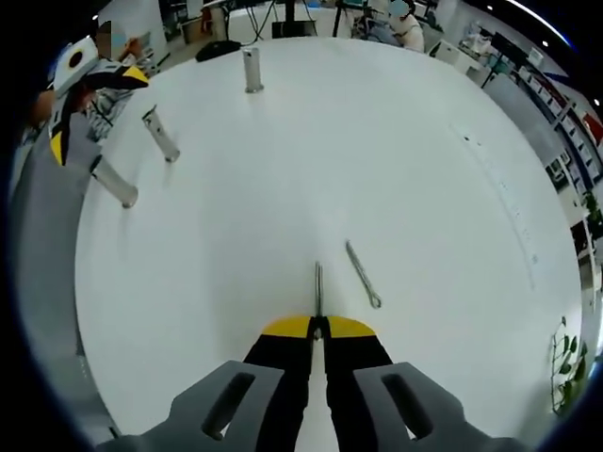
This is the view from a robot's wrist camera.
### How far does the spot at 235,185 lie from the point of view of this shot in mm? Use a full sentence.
In camera coordinates, the spot at 235,185 has a depth of 154 mm.

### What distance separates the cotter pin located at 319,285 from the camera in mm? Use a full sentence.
The camera sees the cotter pin located at 319,285 at a depth of 130 mm.

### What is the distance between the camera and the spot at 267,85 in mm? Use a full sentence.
By my estimate, the spot at 267,85 is 221 mm from the camera.

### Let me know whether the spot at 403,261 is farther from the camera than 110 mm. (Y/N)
Y

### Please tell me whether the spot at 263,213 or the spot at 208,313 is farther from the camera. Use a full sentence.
For the spot at 263,213 versus the spot at 208,313, the deeper object is the spot at 263,213.

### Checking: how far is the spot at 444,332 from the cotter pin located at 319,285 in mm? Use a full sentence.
Measured in 3D, the distance from the spot at 444,332 to the cotter pin located at 319,285 is 112 mm.

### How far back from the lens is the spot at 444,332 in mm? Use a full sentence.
The distance between the lens and the spot at 444,332 is 120 mm.

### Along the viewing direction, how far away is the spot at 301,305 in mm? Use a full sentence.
Measured from the camera, the spot at 301,305 is 124 mm away.

